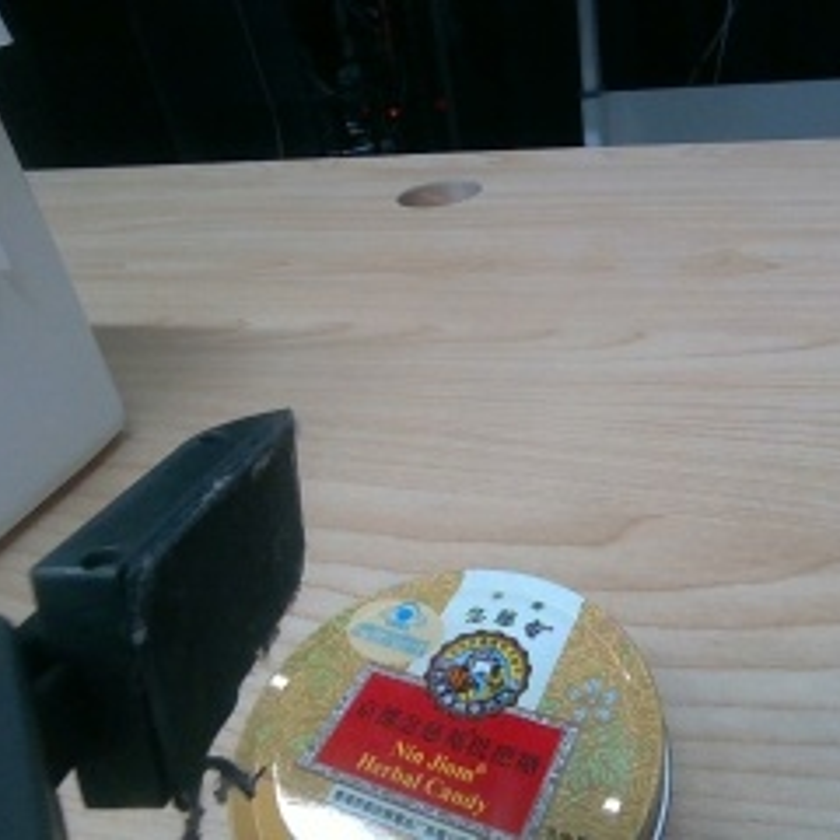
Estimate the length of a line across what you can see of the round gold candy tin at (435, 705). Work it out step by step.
Real size ≈ 6.8 cm
Opposite edges: (257, 705), (659, 705)
Apparent size = 659 - 257 = 402 px
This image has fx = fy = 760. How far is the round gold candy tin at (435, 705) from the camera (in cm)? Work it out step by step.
Distance = focal length × real size / apparent size = 760 × 6.8 / 402 = 12.9 cm
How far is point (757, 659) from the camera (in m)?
0.15
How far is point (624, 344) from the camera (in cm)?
26.7
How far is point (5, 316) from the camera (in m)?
0.20
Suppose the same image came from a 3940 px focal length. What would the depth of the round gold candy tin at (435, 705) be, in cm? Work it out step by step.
Distance = focal length × real size / apparent size = 3940 × 6.8 / 402 = 66.6 cm
